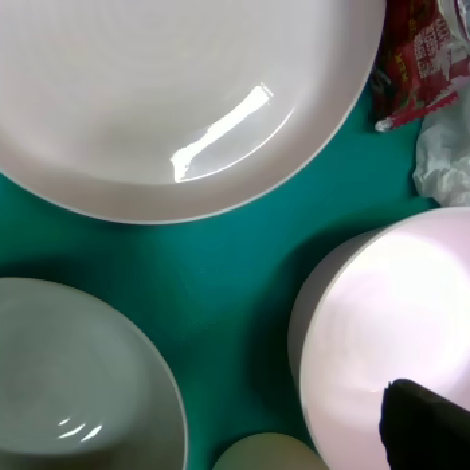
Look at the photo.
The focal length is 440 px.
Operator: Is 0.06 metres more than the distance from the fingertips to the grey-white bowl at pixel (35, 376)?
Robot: No.
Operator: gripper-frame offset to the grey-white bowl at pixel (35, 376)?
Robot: 0.062 metres to the left, 0.066 metres down and 0.076 metres forward.
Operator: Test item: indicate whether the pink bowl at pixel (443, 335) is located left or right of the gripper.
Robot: Right.
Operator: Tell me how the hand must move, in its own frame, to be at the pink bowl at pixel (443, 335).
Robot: 0.129 metres to the right, 0.058 metres down and 0.096 metres forward.
